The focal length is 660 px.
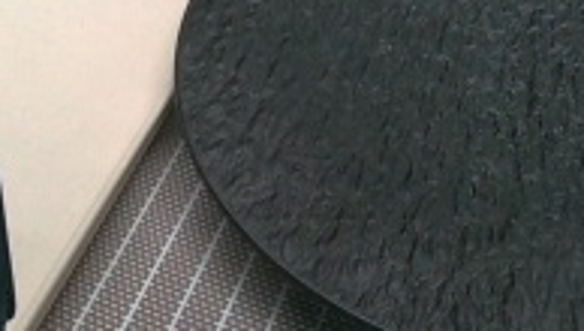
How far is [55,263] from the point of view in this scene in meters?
0.18

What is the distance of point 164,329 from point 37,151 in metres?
0.08

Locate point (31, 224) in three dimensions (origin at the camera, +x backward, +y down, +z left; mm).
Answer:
(-204, 18, 82)

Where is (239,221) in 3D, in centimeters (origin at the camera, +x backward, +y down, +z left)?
(-17.5, 1.5, 1.4)

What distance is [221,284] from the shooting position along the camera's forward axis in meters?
0.19

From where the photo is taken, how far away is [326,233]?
0.18m

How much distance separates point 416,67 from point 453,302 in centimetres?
8.6

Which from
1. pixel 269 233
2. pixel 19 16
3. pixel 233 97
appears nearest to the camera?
pixel 269 233

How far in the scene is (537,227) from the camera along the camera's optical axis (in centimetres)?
18.7

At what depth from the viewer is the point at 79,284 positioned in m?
0.19

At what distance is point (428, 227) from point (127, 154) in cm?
9.4

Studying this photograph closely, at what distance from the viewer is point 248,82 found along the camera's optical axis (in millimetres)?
211

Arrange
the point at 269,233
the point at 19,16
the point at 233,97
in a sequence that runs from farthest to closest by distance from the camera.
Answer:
the point at 19,16
the point at 233,97
the point at 269,233

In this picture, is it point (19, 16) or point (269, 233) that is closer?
point (269, 233)

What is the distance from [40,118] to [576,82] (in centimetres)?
18.3

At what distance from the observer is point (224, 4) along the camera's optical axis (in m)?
0.23

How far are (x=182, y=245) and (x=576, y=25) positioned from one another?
0.16 meters

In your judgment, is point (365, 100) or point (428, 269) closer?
point (428, 269)

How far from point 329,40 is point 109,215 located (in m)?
0.09

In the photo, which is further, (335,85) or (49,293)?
(335,85)

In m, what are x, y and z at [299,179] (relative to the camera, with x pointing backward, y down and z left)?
(-0.192, 0.004, -0.002)

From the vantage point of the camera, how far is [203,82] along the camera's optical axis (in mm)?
206

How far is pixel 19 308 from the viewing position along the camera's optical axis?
186 mm
